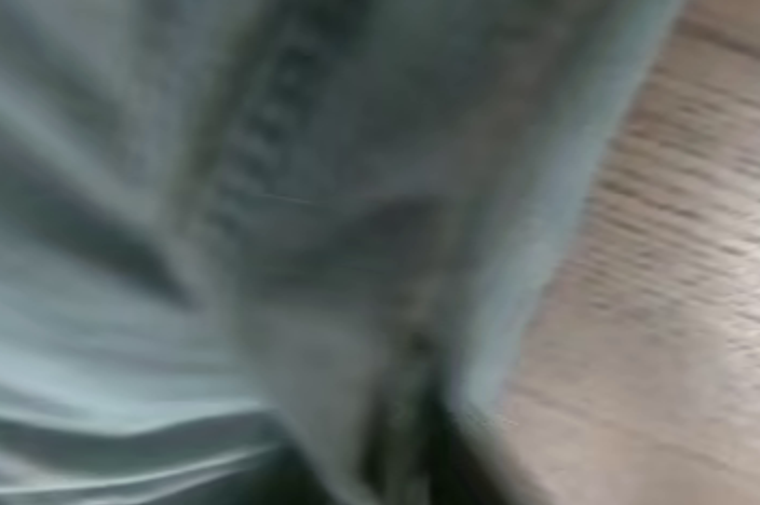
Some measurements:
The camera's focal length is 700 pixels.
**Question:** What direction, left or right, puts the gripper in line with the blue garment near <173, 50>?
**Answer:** Left

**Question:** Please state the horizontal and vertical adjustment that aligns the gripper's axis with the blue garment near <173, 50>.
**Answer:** Left 27 mm, then up 46 mm

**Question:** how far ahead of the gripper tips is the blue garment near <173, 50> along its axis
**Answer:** 19 mm

